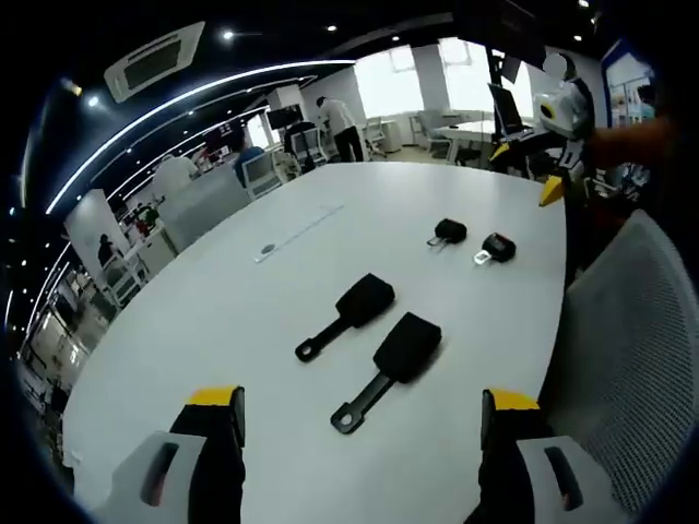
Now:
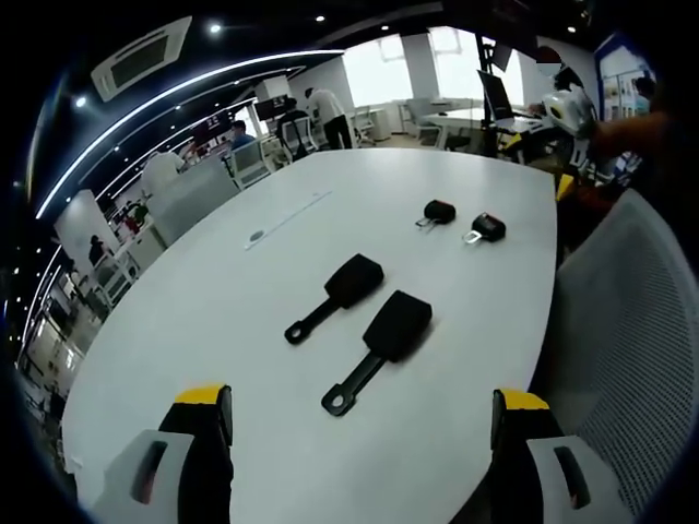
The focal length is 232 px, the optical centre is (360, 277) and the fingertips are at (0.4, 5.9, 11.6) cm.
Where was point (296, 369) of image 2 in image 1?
[306, 387]
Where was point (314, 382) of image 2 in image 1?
[322, 400]
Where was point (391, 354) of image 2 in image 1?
[400, 374]
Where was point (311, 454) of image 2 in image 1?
[320, 469]
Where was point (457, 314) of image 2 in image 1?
[464, 336]
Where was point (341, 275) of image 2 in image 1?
[352, 295]
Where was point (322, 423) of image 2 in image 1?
[330, 440]
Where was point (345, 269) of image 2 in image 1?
[356, 288]
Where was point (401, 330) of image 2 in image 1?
[410, 351]
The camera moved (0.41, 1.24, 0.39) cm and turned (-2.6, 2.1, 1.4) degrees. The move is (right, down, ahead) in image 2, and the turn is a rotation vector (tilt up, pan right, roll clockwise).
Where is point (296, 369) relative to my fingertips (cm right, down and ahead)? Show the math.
Match in image 1: (306, 387)
Lens distortion: small
Corrected for the turn = (306, 387) rotated by (2.6, -2.1, -1.4) degrees = (301, 377)
Disparity in y = 377 - 369 = 8 px, too small to triangulate
Estimated depth ≈ 25.4 cm
Right of the camera ≈ -7.6 cm
Down from the camera ≈ 10.9 cm
Offset = (right, down, depth) - fingertips = (-7.6, 10.9, 25.4) - (0.4, 5.9, 11.6) = (-8.0, 5.0, 13.8) cm
Between the fingers? no
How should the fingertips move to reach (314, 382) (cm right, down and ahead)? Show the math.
Match in image 1: (322, 400)
Lens distortion: too large to triangulate
Estimated depth ≈ 23.8 cm
Right of the camera ≈ -5.2 cm
Down from the camera ≈ 11.7 cm
Offset = (right, down, depth) - fingertips = (-5.2, 11.7, 23.8) - (0.4, 5.9, 11.6) = (-5.6, 5.8, 12.2) cm
Between the fingers? no
